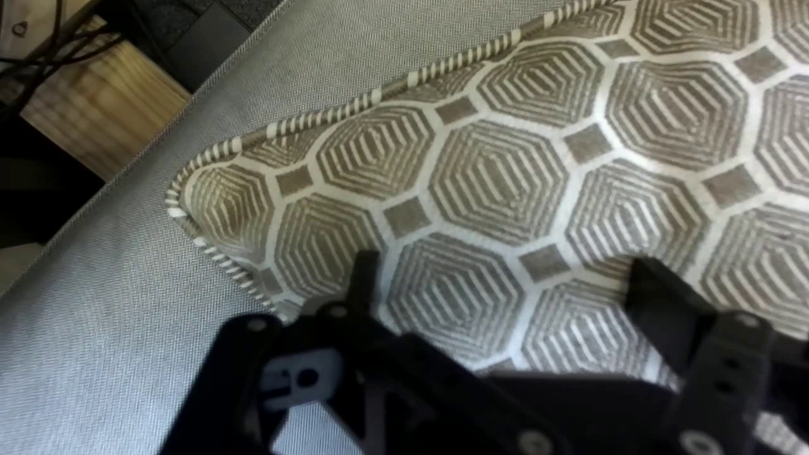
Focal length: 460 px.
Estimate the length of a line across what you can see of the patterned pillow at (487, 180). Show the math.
Physical size ≈ 12.8 cm
Edge pixels: (487, 42), (487, 368)
Apparent size = 368 - 42 = 326 px
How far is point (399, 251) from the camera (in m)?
0.165
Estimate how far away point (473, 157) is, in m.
0.167
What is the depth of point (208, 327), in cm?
25.3
